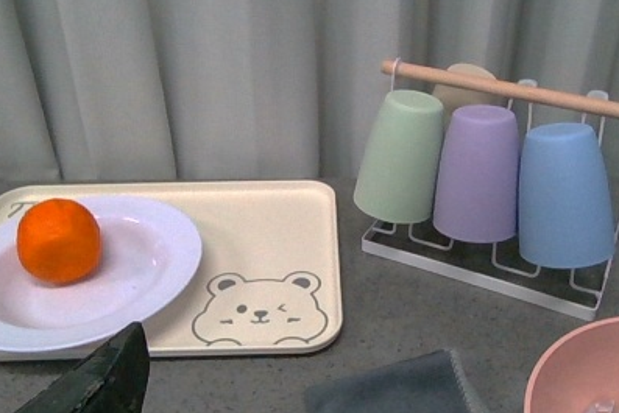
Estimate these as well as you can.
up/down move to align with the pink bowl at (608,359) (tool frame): 9 inches down
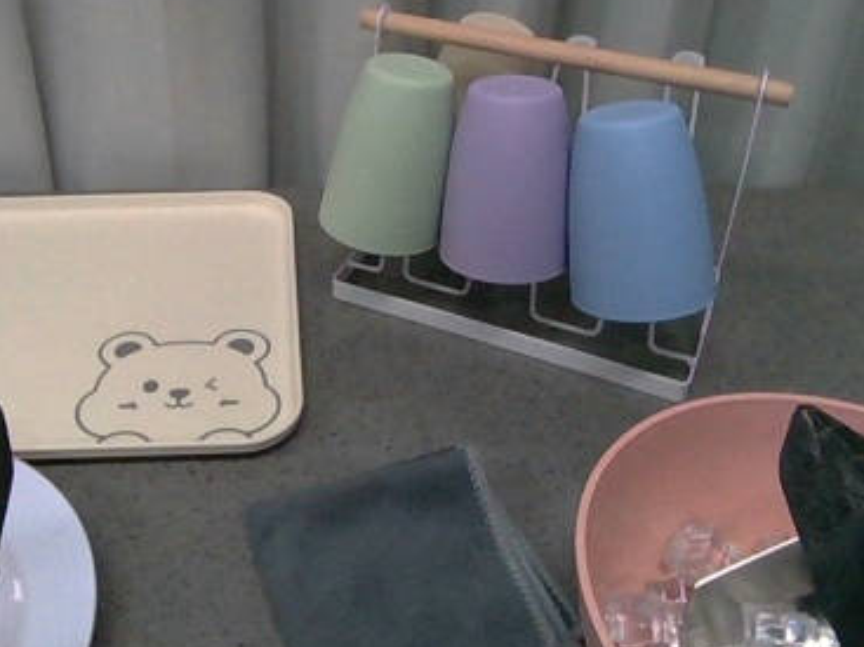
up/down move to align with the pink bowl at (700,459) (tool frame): 9 inches down
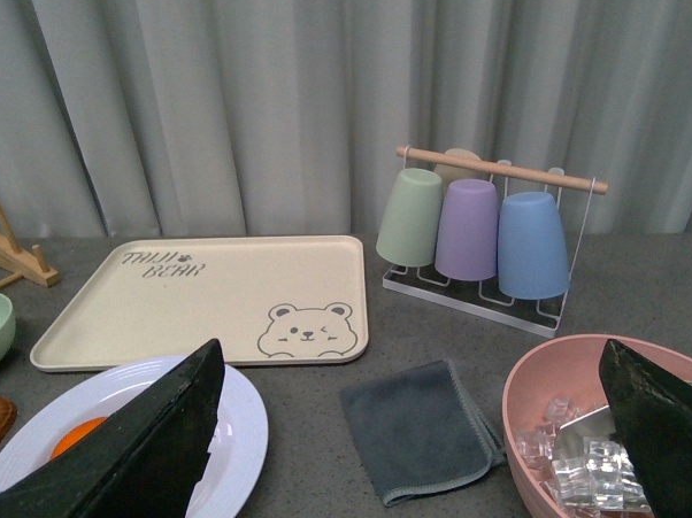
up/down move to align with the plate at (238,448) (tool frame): 11 inches down
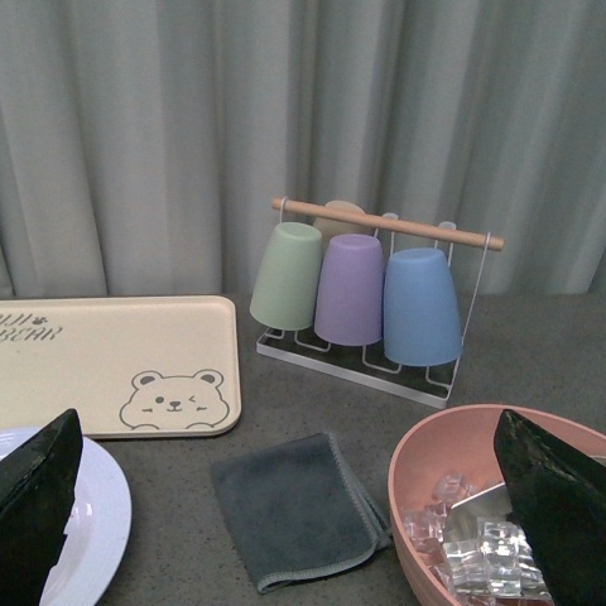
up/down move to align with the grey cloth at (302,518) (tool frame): 11 inches down
